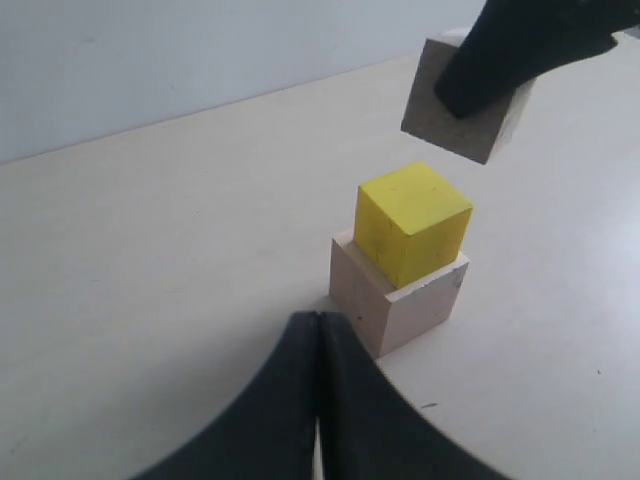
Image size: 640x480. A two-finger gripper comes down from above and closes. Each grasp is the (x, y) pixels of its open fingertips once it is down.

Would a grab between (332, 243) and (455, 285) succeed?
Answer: No

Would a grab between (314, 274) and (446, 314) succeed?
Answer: No

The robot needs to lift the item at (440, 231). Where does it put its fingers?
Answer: [[351, 208], [469, 234]]

